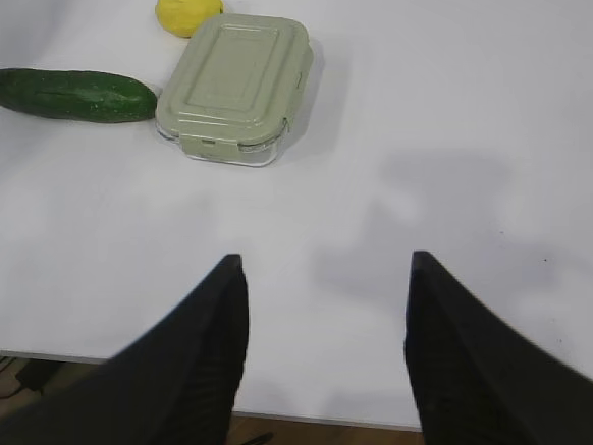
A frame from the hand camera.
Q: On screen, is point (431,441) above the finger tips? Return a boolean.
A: False.
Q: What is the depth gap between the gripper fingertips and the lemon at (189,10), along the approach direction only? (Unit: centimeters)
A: Roughly 42.6 centimeters.
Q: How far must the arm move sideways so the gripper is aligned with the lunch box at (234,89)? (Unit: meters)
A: Left: 0.066 meters.
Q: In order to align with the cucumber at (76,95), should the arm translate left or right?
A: Left.
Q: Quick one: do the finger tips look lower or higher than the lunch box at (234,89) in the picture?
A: Lower.
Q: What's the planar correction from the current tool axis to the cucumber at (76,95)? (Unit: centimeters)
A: Left: 20.7 centimeters; down: 3.8 centimeters.
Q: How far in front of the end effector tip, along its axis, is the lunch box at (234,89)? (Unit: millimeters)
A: Roughly 300 millimeters.
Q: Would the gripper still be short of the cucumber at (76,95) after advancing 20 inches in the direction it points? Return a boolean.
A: False
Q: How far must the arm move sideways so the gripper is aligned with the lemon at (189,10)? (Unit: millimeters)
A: Left: 125 millimeters.
